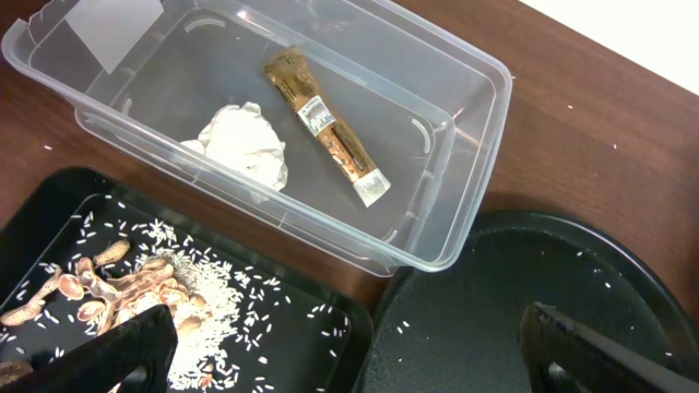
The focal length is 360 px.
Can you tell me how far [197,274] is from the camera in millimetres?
293

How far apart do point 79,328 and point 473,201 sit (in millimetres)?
307

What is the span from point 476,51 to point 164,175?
28.7cm

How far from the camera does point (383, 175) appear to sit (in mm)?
351

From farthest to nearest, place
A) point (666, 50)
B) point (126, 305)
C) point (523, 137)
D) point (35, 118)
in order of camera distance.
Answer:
point (666, 50), point (523, 137), point (35, 118), point (126, 305)

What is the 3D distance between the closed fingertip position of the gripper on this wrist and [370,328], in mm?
213

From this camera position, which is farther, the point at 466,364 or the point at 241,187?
the point at 466,364

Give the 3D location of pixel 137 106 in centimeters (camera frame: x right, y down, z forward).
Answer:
(-19.4, -8.3, 32.1)

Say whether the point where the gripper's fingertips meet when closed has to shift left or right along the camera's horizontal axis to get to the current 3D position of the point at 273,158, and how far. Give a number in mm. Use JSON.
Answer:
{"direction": "left", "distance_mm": 61}

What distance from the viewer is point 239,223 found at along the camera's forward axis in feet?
1.031

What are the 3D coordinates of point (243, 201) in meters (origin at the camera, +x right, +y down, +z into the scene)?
(-0.094, 0.004, 0.312)

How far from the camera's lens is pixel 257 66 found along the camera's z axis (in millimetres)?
356

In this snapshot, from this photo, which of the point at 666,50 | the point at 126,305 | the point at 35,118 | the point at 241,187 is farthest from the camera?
the point at 666,50

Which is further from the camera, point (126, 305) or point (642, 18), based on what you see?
point (642, 18)

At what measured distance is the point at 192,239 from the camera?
300 mm

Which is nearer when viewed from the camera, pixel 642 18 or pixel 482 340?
pixel 482 340

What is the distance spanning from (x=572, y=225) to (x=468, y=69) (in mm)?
197

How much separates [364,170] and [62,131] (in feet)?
0.874

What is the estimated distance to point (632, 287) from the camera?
14.50 inches

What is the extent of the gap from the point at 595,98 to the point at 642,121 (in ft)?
0.230

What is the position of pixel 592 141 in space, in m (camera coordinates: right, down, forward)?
(0.293, -0.068, 0.425)

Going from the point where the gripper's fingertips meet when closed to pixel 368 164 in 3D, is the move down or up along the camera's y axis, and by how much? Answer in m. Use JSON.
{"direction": "up", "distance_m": 0.063}

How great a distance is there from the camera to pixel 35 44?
0.228 m

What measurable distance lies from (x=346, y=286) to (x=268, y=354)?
3.36 inches

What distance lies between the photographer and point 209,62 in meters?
0.347

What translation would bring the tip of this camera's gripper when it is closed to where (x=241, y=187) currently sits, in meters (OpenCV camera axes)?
(-0.069, -0.040, 0.133)

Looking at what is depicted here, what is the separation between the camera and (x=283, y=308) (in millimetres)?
300
